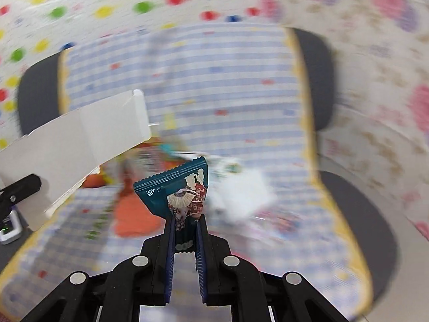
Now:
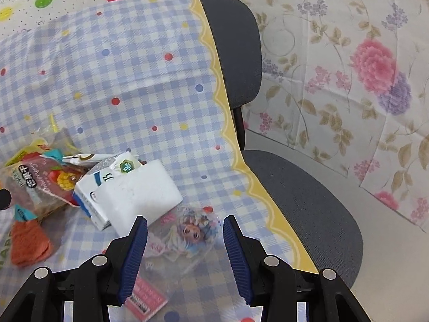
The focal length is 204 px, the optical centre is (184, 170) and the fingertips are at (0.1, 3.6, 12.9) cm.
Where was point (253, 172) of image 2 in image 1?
[327, 189]
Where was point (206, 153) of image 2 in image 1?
[289, 167]
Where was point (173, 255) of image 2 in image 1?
[269, 241]
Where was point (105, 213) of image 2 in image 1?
[224, 202]
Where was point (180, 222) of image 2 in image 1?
[276, 217]
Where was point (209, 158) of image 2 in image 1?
[291, 172]
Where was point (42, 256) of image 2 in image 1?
[153, 231]
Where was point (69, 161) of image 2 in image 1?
[179, 155]
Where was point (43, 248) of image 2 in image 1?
[154, 224]
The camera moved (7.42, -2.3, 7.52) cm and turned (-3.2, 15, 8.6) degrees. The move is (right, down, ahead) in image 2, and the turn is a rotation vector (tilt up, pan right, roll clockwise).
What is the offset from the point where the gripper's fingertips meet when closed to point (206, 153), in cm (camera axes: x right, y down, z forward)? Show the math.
In image 1: (289, 167)
Lens distortion: too large to triangulate
Estimated depth ~ 38.5 cm
Right of the camera = (x - centre x) * depth / focal length = (206 - 184) * 38.5 / 204 = 4.2 cm
Down from the camera = (y - centre y) * depth / focal length = (153 - 170) * 38.5 / 204 = -3.2 cm
From the fingertips = (right, down, depth) - fingertips = (4.2, -3.2, 38.5) - (0.1, 3.6, 12.9) = (4.1, -6.8, 25.6) cm
Between the fingers? no
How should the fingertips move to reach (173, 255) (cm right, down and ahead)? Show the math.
In image 1: (269, 241)
Lens distortion: too large to triangulate
Estimated depth ~ 21.7 cm
Right of the camera ~ -1.2 cm
Down from the camera ~ 9.6 cm
From the fingertips = (right, down, depth) - fingertips = (-1.2, 9.6, 21.7) - (0.1, 3.6, 12.9) = (-1.3, 6.0, 8.8) cm
Between the fingers? no
